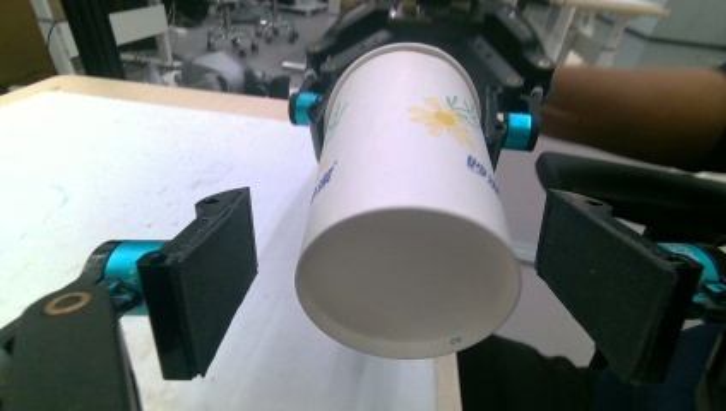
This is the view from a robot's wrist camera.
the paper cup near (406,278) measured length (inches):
4.2
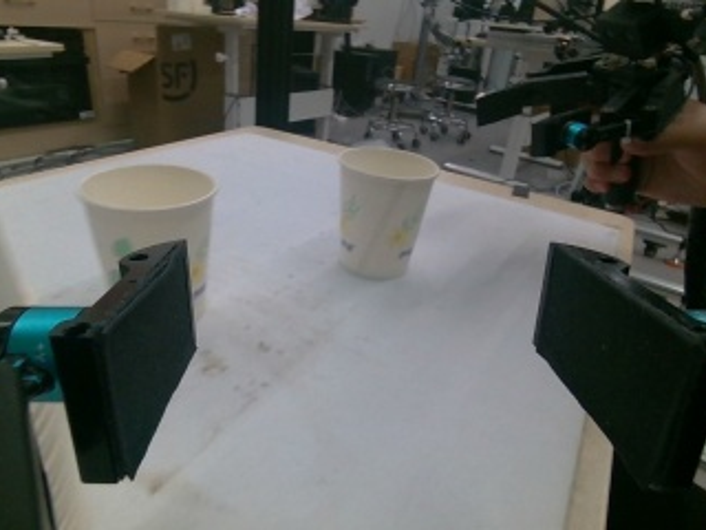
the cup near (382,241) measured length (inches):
3.8
